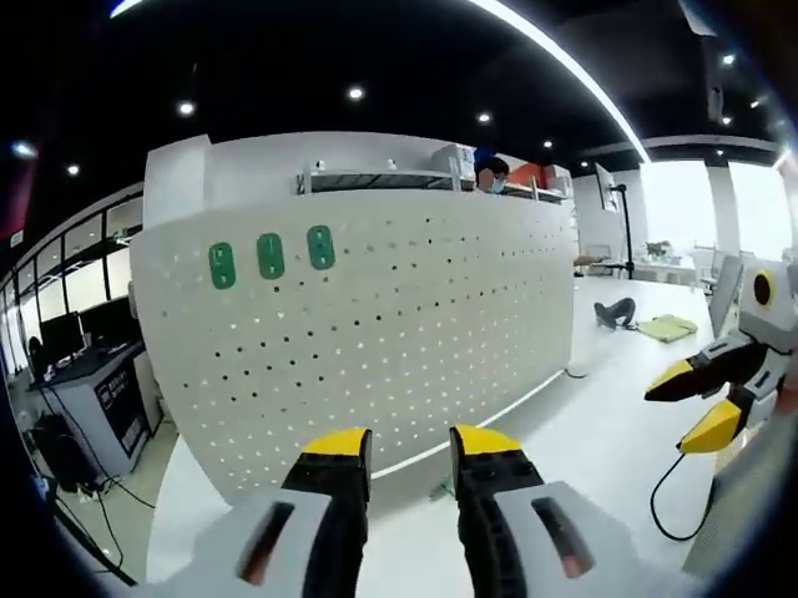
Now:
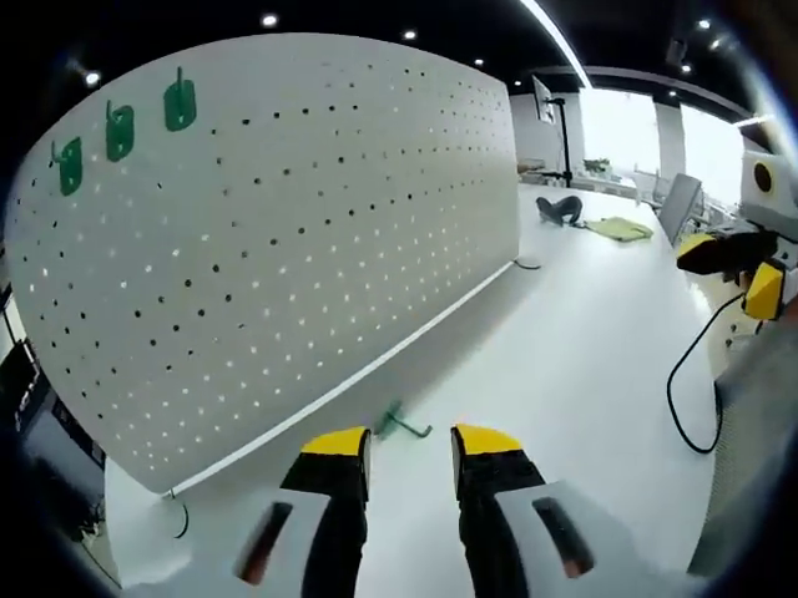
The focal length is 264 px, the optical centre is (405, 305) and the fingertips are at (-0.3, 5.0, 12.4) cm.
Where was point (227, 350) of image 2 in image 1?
[311, 413]
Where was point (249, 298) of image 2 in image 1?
[336, 381]
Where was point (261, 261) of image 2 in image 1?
[349, 356]
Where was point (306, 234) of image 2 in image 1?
[386, 344]
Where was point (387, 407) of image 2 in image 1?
[440, 480]
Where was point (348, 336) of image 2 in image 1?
[405, 420]
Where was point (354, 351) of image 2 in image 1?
[407, 430]
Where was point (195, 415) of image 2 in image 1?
[272, 451]
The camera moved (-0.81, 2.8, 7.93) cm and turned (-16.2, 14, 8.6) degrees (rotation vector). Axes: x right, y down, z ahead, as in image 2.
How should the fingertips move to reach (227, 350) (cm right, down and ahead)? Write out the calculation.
Match in image 1: (311, 413)
Lens distortion: too large to triangulate
Depth by eye ≈ 18.1 cm
Right of the camera ≈ -14.8 cm
Down from the camera ≈ 3.8 cm
Offset = (right, down, depth) − fingertips = (-14.8, 3.8, 18.1) − (-0.3, 5.0, 12.4) = (-14.5, -1.2, 5.7) cm
Would closing now pinch that exact spot? no
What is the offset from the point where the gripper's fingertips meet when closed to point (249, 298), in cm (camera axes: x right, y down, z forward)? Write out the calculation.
Match in image 1: (336, 381)
Lens distortion: too large to triangulate
Depth by eye ≈ 18.6 cm
Right of the camera ≈ -12.5 cm
Down from the camera ≈ -0.5 cm
Offset = (right, down, depth) − fingertips = (-12.5, -0.5, 18.6) − (-0.3, 5.0, 12.4) = (-12.2, -5.5, 6.2) cm
Would closing now pinch that exact spot? no
